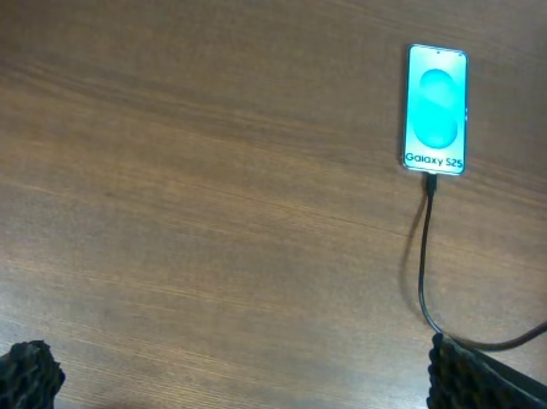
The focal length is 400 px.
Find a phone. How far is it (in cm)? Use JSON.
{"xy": [436, 123], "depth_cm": 43.8}
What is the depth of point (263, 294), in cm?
39.9
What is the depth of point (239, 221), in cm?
40.7
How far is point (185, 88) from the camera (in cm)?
42.2
